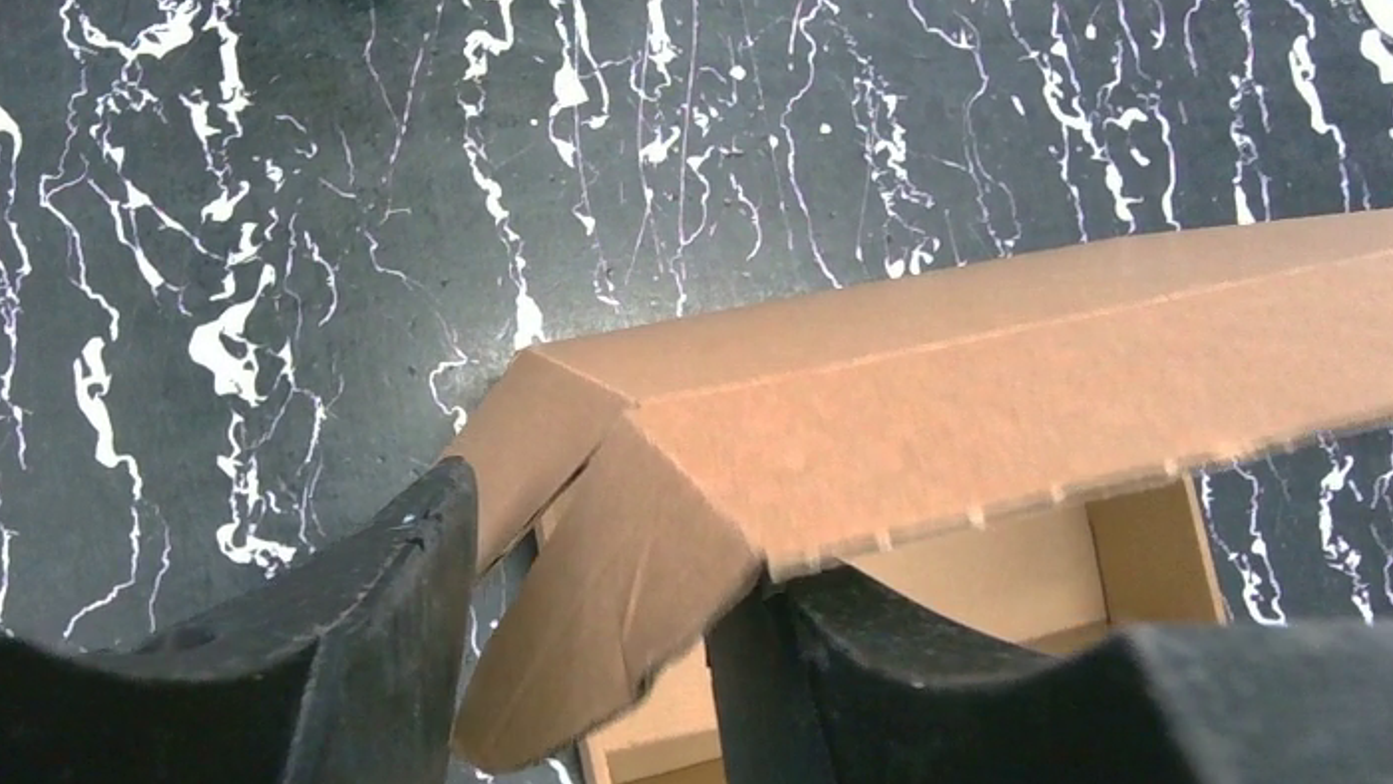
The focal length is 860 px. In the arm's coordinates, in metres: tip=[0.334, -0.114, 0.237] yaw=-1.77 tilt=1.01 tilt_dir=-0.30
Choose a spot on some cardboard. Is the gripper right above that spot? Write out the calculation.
Cardboard: at (783, 436)
Going straight down, the gripper lands at: (581, 476)
Offset right in the picture ~ 0.018 m
Offset up in the picture ~ 0.006 m
Picture right, in the arm's axes = (cos(yaw), sin(yaw)) = (cos(-1.77), sin(-1.77)) = (-0.198, -0.980)
Picture up, in the arm's axes = (-sin(yaw), cos(yaw)) = (0.980, -0.198)
Move = offset right * picture right + offset up * picture up = 0.018 * (-0.198, -0.980) + 0.006 * (0.980, -0.198) = (0.002, -0.019) m
Goal = tip + move = (0.334, -0.114) + (0.002, -0.019) = (0.336, -0.133) m
Distance to move = sqrt(0.002**2 + (-0.019)**2) = 0.019 m
Lined up (within 0.02 m)? 0.019 < 0.02, so yes
